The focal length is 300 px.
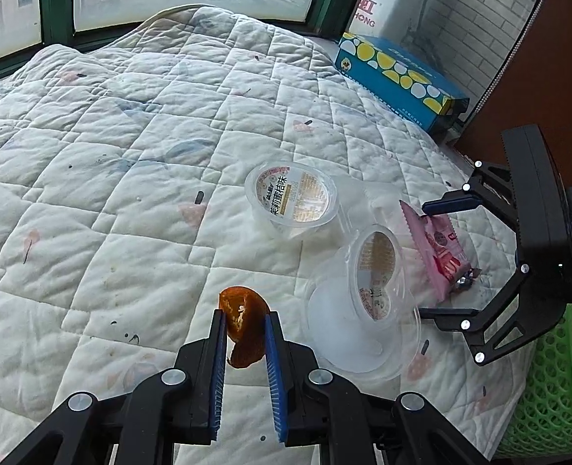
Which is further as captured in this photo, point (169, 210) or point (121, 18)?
point (121, 18)

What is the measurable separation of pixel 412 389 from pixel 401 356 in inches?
1.09

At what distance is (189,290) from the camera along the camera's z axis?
0.603ft

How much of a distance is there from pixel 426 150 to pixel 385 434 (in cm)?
42.8

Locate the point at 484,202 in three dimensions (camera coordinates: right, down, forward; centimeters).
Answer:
(17.3, -2.7, 22.1)

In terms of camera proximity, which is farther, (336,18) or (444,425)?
(336,18)

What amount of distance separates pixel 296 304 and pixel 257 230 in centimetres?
6.3

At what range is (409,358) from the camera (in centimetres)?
20.4

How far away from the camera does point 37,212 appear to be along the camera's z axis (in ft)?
0.570

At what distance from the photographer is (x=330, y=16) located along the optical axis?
629 millimetres

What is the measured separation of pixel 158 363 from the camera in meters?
0.152

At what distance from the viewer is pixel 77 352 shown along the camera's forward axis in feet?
0.445

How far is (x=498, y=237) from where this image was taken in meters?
0.353

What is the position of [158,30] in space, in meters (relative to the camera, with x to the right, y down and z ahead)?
(-0.188, -0.327, 0.376)

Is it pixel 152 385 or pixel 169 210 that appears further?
pixel 169 210

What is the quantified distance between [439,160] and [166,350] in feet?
1.405

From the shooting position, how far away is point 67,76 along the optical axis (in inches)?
10.41

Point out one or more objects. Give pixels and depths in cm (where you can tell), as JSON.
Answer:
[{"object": "quilted bed", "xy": [70, 204], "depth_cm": 18.9}, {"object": "green basket", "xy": [563, 382]}, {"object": "orange peel", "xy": [243, 328], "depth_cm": 11.4}]
